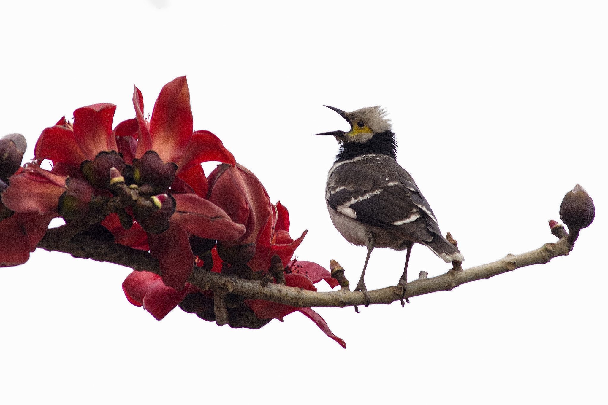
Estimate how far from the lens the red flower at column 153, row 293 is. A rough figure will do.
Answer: 94 cm.
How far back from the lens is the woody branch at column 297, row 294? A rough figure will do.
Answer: 94 cm.
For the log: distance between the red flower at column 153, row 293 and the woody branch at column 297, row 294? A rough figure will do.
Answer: 17 cm.
